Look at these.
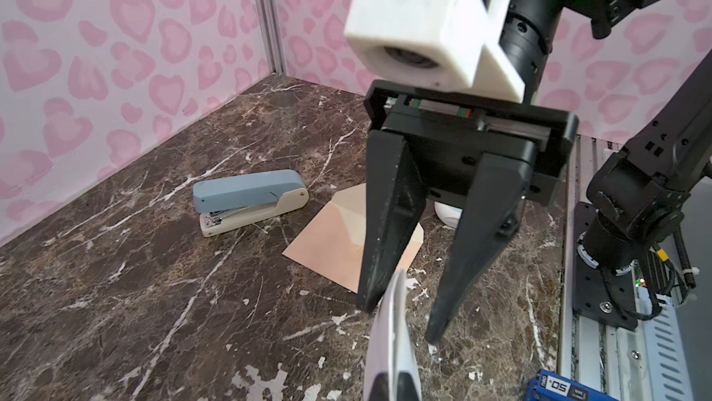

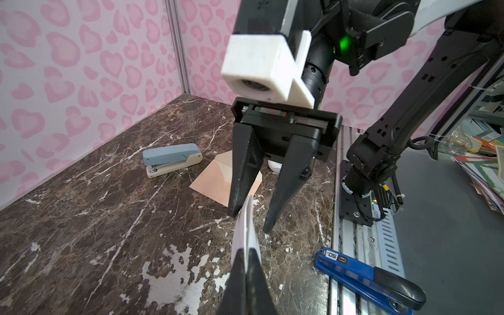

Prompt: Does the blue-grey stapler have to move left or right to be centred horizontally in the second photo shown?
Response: Right.

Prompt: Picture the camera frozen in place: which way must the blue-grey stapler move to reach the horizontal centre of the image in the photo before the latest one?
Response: Right.

